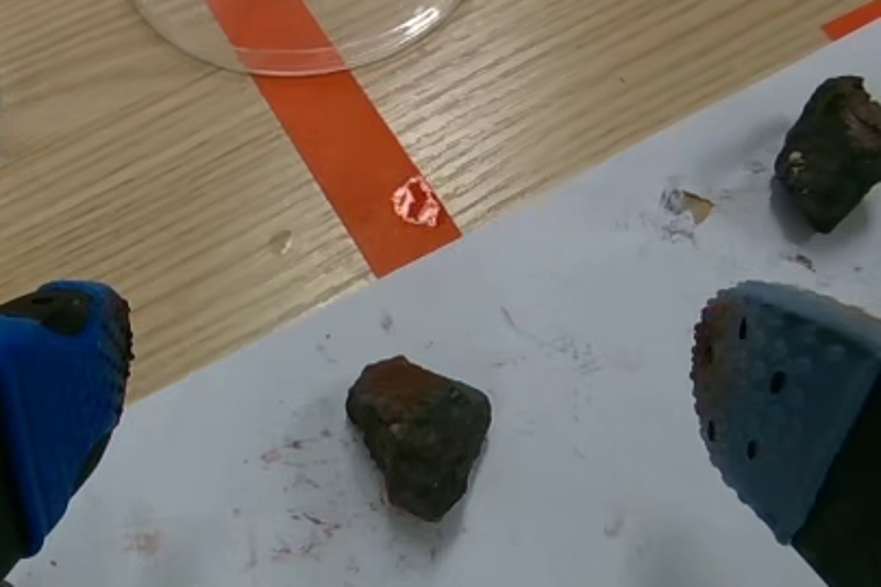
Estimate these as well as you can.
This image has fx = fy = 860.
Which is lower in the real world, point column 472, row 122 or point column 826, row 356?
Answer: point column 472, row 122
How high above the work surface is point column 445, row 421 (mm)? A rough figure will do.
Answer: 16
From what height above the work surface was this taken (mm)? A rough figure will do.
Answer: 156
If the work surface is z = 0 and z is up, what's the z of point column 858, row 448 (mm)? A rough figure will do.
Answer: 66
